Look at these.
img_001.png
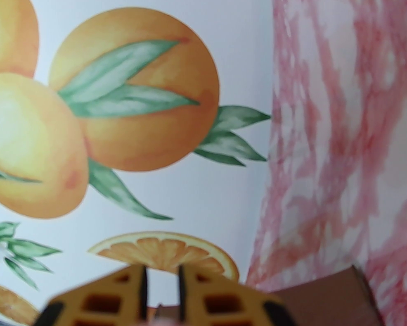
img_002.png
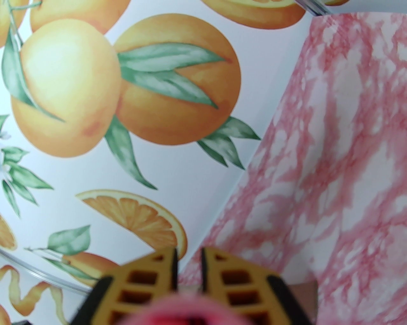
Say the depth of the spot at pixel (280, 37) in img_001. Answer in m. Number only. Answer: 0.333
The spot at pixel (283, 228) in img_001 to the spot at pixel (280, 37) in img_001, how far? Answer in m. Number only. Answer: 0.265
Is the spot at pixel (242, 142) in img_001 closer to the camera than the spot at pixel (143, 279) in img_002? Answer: Nope
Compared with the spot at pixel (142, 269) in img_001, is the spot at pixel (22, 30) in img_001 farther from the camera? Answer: Yep
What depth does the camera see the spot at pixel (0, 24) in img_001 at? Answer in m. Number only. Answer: 0.308
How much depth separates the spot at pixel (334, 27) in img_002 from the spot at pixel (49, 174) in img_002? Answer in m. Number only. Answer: 0.183
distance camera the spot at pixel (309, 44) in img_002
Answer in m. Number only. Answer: 0.335
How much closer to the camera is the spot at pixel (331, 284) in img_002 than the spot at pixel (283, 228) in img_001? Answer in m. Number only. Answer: 0.218
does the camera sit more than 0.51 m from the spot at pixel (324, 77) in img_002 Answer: Nope
